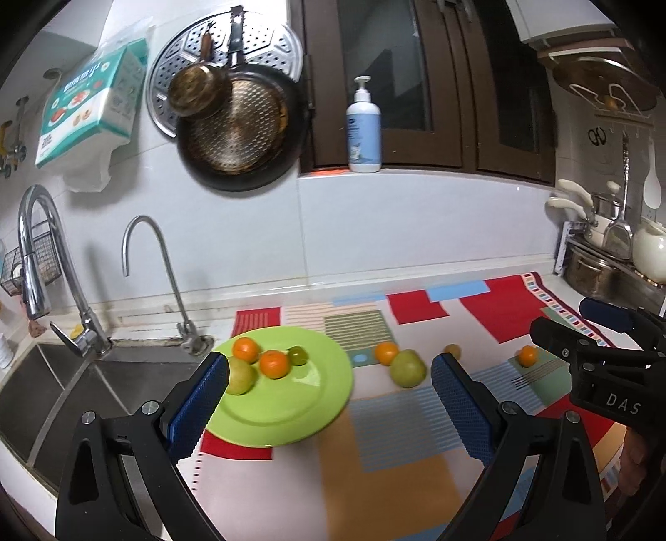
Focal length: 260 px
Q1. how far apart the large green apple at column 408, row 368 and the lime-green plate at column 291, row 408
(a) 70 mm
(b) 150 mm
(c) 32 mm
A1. (b) 150 mm

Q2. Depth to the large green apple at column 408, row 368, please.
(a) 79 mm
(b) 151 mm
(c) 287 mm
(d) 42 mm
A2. (c) 287 mm

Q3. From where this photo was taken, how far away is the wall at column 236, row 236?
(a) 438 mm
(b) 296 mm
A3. (a) 438 mm

